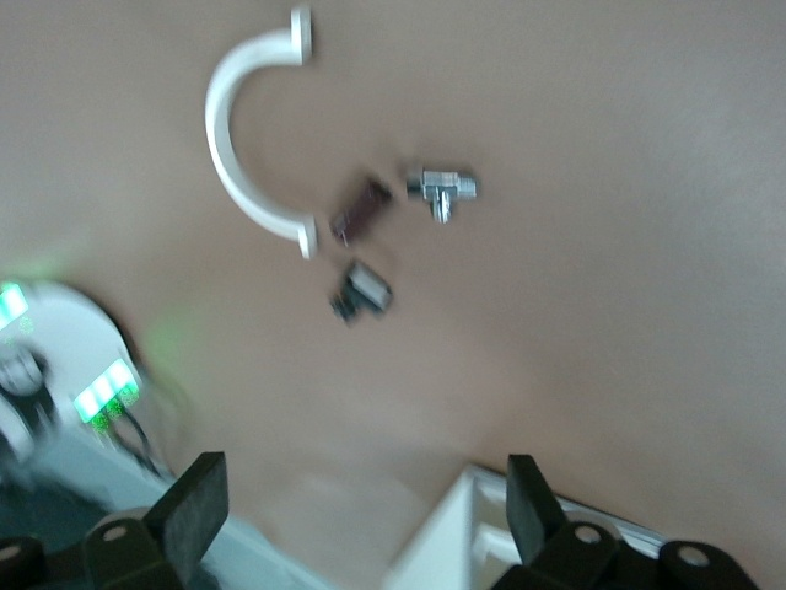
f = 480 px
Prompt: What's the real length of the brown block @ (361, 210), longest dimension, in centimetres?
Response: Roughly 6.7 cm.

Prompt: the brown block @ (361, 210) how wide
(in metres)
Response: Roughly 0.029 m.

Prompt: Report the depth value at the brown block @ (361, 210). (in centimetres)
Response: Roughly 41.7 cm.

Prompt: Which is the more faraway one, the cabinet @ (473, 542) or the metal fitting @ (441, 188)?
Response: The cabinet.

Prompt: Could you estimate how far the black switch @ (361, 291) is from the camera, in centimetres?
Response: Roughly 46.3 cm.

